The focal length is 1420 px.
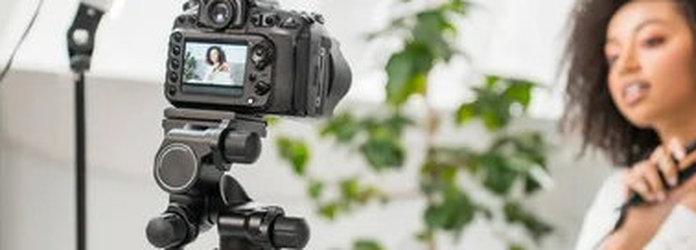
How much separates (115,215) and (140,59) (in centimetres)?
45

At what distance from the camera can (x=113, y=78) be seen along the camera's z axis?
397cm

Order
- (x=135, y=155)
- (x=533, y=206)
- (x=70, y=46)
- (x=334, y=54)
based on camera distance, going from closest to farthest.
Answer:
(x=334, y=54), (x=70, y=46), (x=533, y=206), (x=135, y=155)

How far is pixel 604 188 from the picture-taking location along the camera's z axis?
2452 millimetres

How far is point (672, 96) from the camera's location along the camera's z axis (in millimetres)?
2268

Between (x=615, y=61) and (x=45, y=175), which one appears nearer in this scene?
(x=615, y=61)

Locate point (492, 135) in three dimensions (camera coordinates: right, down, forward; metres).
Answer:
(0.32, 0.02, 3.15)

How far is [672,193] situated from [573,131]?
27cm

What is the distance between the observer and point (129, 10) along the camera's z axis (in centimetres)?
402

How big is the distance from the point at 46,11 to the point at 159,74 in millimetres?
679

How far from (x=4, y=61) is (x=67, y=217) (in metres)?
0.55

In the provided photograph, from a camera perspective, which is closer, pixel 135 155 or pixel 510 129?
pixel 510 129

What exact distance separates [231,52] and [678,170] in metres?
1.01

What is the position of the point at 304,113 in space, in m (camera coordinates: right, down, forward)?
(-0.05, -0.01, 1.50)

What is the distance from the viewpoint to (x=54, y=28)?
171 inches

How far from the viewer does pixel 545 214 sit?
10.1 feet

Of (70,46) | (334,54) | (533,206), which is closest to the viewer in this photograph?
(334,54)

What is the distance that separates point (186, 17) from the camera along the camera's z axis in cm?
155

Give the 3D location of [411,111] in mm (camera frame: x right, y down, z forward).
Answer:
(145, -31, 3244)

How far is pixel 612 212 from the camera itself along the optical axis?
2392 mm

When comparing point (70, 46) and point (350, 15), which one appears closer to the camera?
point (70, 46)

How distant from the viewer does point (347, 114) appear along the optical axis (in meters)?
3.03

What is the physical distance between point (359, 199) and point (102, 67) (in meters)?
1.24
